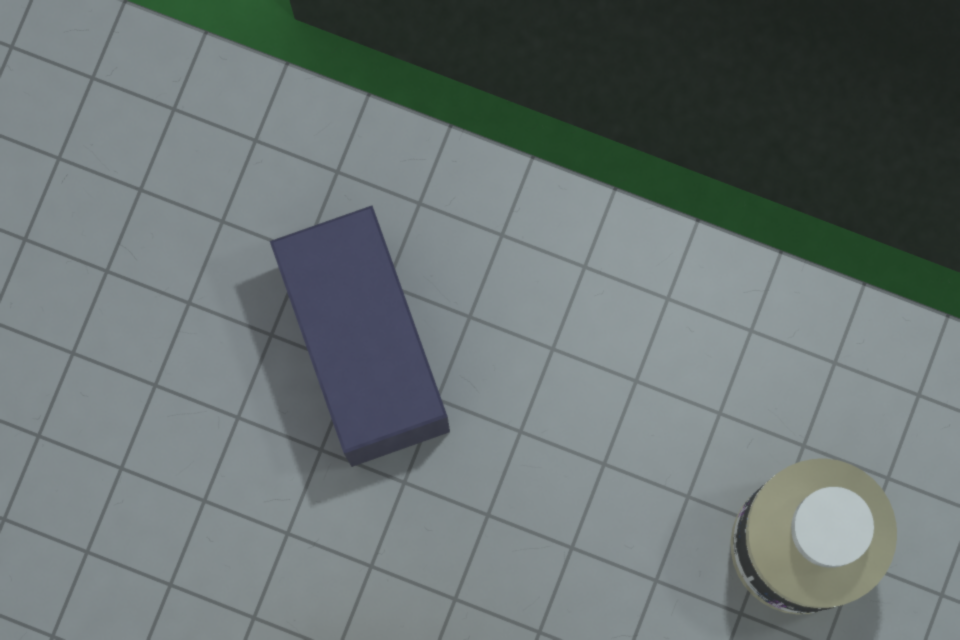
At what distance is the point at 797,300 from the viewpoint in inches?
46.46

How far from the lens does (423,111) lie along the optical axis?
2156mm

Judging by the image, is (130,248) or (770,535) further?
(130,248)

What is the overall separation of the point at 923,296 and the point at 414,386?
42.86 inches

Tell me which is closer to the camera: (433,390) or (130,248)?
(433,390)

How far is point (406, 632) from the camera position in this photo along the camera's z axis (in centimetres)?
116.1

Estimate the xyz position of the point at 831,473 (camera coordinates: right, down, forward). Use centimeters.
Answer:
(13.7, 6.0, 107.6)

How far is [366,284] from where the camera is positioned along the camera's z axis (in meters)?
1.117

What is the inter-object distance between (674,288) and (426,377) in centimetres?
13.1

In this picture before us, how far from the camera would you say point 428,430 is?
1135 mm

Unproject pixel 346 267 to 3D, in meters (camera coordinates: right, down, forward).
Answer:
(-0.054, -0.021, 1.118)

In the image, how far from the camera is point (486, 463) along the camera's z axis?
1171mm

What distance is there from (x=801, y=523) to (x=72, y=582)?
31.9cm

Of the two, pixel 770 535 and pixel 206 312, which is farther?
pixel 206 312

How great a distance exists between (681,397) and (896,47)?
0.507m

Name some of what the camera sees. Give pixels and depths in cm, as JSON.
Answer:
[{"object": "block", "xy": [360, 336], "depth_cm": 111.4}]

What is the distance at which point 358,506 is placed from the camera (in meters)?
1.169

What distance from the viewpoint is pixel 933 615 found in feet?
3.809
